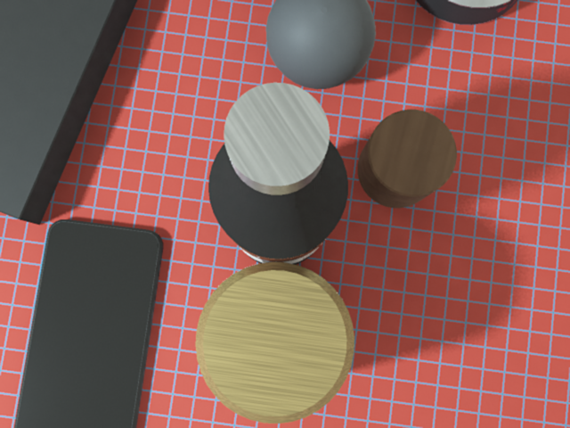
(1) Give me the difference in range between the ball @ column 320, row 40 and the can @ column 274, row 342, the first being farther.
[1] 26.9 cm [2] 13.3 cm [3] 54.1 cm [4] 6.6 cm
Solution: 4
(2) Estimate the real-world distance between the cylinder @ column 406, row 159 and the ball @ column 320, row 40.
[1] 14.4 cm [2] 8.2 cm
Solution: 2
(3) Say the depth of the cylinder @ column 406, row 159.
[1] 36.2 cm [2] 161.8 cm [3] 76.5 cm [4] 342.2 cm
Solution: 1
(4) 8 cm — is the bottle @ column 277, row 166 closer than that to the camera?
[1] Yes [2] No
Solution: 2
(5) Compare the surface at column 272, row 401 with the surface at column 60, row 74: which one is closer to the camera?
[1] the surface at column 60, row 74 [2] the surface at column 272, row 401
Solution: 2
(6) I need the actual distance from the surface at column 421, row 87 to the can @ column 274, row 342, not the on-screen one.
[1] 11.8 cm [2] 21.3 cm
Solution: 2
